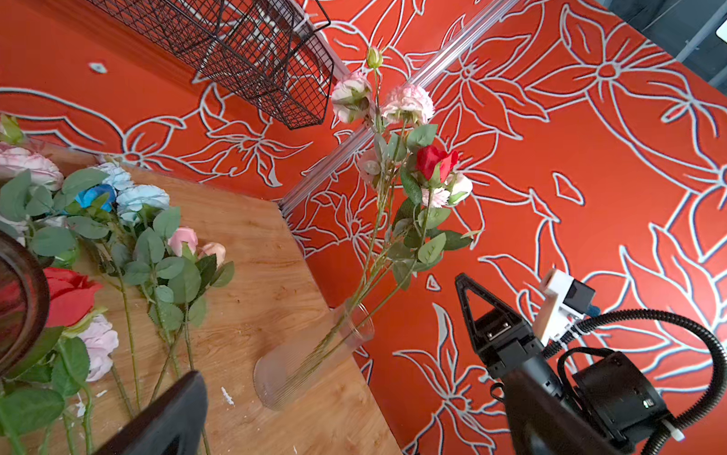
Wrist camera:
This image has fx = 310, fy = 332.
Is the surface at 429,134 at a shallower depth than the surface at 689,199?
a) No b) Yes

b) Yes

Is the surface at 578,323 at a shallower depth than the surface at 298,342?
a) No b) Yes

b) Yes

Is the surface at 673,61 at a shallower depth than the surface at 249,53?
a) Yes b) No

b) No

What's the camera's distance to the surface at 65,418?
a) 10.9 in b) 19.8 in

a) 10.9 in

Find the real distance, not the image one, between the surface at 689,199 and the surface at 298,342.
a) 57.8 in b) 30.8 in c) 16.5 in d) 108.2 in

b) 30.8 in

